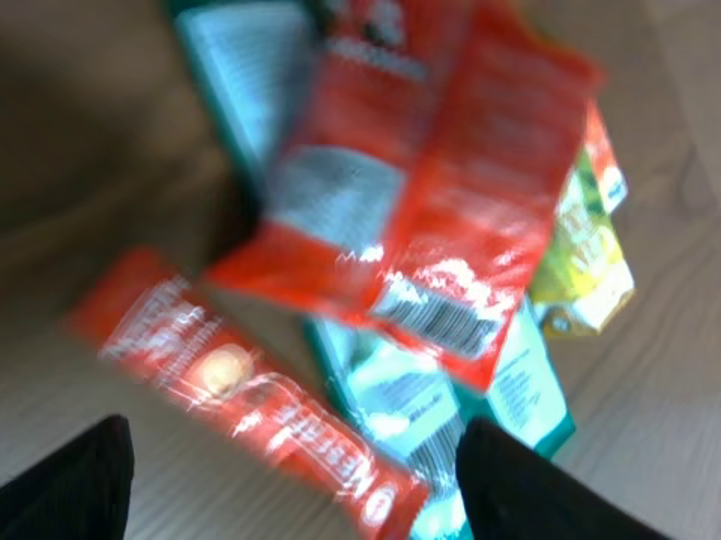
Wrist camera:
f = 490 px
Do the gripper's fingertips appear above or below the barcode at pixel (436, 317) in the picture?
below
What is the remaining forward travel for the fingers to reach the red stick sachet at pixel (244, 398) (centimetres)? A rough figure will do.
6cm
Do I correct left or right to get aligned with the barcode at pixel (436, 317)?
right
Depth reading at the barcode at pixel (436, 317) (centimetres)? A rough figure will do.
16cm
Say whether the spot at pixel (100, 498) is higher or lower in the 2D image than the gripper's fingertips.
lower
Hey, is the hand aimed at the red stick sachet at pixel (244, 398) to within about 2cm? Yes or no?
no
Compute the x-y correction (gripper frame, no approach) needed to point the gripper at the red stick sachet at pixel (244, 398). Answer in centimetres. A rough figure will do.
left by 2cm, down by 4cm
